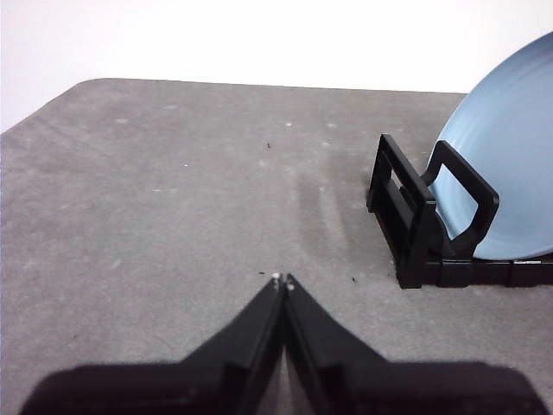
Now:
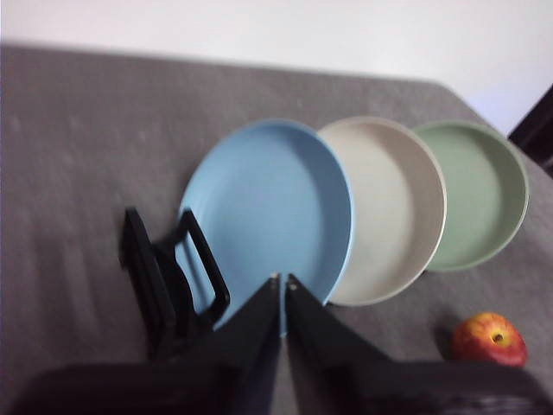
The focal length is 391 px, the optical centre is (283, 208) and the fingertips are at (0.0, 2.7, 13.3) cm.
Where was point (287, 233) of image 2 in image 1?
out of view
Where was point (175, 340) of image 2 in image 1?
[428, 258]
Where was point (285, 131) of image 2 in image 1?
out of view
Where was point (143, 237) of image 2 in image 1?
[399, 153]
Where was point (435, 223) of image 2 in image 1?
out of view
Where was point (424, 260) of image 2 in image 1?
out of view
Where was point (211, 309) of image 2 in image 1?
[472, 226]
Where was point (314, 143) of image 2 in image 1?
out of view
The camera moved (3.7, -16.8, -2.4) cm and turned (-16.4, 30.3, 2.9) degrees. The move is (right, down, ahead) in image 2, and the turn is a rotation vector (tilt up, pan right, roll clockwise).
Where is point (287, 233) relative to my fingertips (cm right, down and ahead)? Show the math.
In image 1: out of view, so can't triangulate
Depth ≈ 36.8 cm
Right of the camera = (x − centre x) × depth / focal length = (287 − 283) × 36.8 / 391 = 0.4 cm
Down from the camera = (y − centre y) × depth / focal length = (233 − 208) × 36.8 / 391 = 2.4 cm
From the fingertips = (right, down, depth) − fingertips = (0.4, 2.4, 36.8) − (0.0, 2.7, 13.3) = (0.4, -0.3, 23.5) cm
Between the fingers? no
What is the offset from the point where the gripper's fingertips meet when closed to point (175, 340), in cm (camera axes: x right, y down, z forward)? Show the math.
In image 1: (428, 258)
Lens distortion: small
Corrected for the turn = (428, 258) rotated by (16.4, -30.3, -2.9) degrees = (213, 141)
Parallax in y = 141 − 340 = -199 px
Pixels from centre = 141 − 208 = -67 px
Depth = (focal length × move down − pixels from centre × move ahead) / parallax = (391 × (-16.8) − (-67) × (-2.4)) / (-199) = (-6568.8 − 160.8) / (-199) = -6729.6 / (-199) = 33.8 cm
Right of the camera = (x − centre x) × depth / focal length = (175 − 283) × 33.8 / 391 = -9.3 cm
Down from the camera = (y − centre y) × depth / focal length = (340 − 208) × 33.8 / 391 = 11.4 cm
From the fingertips = (right, down, depth) − fingertips = (-9.3, 11.4, 33.8) − (0.0, 2.7, 13.3) = (-9.3, 8.7, 20.5) cm
Between the fingers? no
